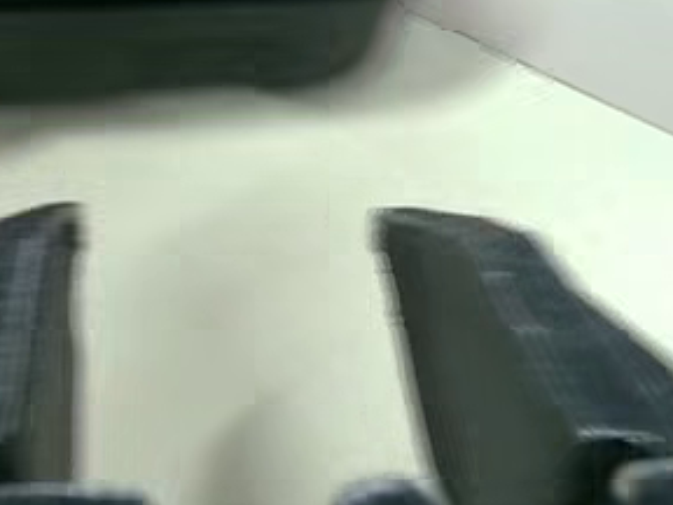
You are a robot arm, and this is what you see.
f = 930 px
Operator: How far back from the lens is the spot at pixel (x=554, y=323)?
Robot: It's about 3.1 in away.
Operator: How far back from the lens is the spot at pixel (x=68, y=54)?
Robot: It's about 6.5 in away.
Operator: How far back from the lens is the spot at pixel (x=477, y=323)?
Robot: It's about 3.2 in away.
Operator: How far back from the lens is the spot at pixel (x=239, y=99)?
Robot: It's about 7.8 in away.
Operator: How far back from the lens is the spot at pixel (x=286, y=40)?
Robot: It's about 7.1 in away.
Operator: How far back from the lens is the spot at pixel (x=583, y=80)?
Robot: It's about 8.9 in away.
